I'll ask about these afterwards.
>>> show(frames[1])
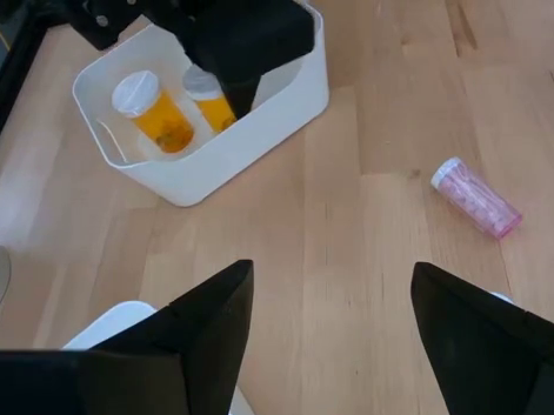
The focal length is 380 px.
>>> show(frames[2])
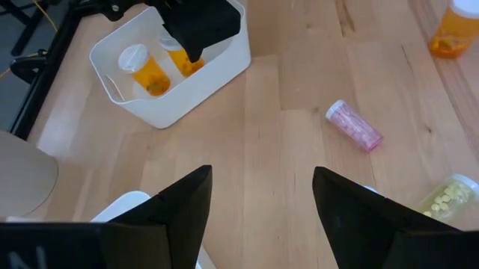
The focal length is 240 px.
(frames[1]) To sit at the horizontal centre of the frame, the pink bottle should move left.
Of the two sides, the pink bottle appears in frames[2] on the right.
